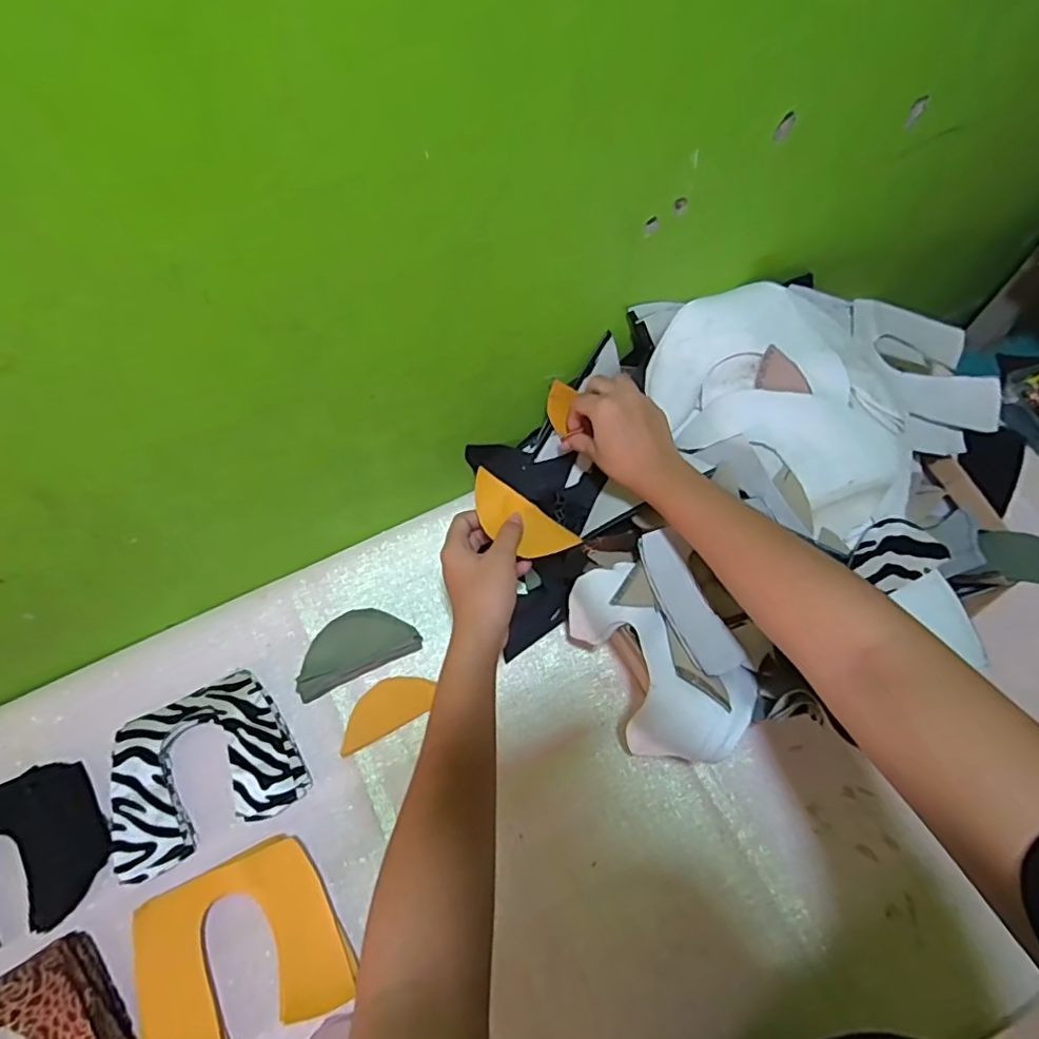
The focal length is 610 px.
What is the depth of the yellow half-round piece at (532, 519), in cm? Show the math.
Endpoints: (476, 471), (580, 545)
True size ≈ 10.5 cm
Size in the image = √((580 − 476)² + (545 − 471)²) = 128 px
Distance from the camera = focal length × true size / size in the image = 610 × 10.5 / 128 = 50.0 cm
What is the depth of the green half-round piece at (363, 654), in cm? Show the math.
Endpoints: (296, 690), (418, 631)
True size ≈ 12.7 cm
Size in the image = √((418 − 296)² + (690 − 631)²) = 136 px
Distance from the camera = focal length × true size / size in the image = 610 × 12.7 / 136 = 57.0 cm
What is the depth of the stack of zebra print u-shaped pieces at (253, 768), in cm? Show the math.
Endpoints: (111, 865), (306, 764)
True size ≈ 19.1 cm
Size in the image = √((306 − 111)² + (865 − 764)²) = 220 px
Distance from the camera = focal length × true size / size in the image = 610 × 19.1 / 220 = 53.0 cm
